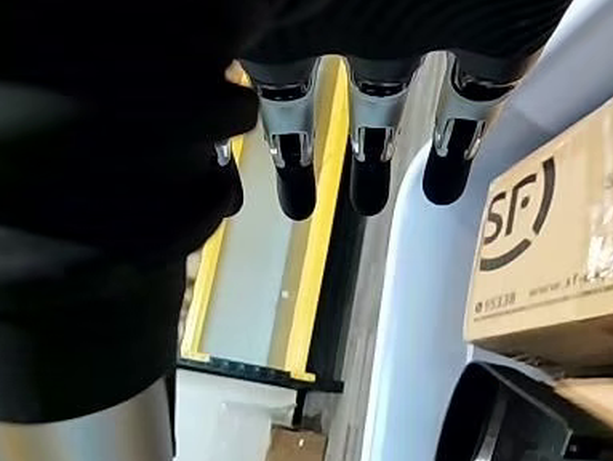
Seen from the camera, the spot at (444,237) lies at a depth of 16 in.
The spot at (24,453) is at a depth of 3 in.
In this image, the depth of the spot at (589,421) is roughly 11 in.
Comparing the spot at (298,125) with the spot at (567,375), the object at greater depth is the spot at (567,375).
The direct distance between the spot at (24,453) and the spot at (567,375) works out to 15 in.
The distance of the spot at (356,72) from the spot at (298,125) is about 1 in.
